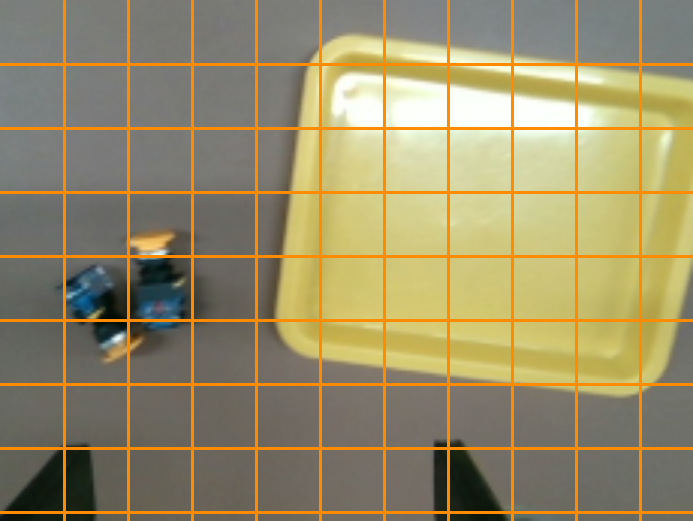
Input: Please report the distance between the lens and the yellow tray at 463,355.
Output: The depth is 19.9 in.
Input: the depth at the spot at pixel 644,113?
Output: That's 19.3 in.
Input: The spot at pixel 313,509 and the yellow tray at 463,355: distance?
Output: 8.1 in
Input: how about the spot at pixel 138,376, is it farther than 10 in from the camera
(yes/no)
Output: yes
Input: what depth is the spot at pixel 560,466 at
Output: 21.7 in from the camera.
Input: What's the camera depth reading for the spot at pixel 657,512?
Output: Looks like 22.2 in.
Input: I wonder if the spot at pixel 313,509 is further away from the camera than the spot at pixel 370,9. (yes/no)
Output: yes
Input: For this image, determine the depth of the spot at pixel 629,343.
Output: About 20.7 in from the camera.
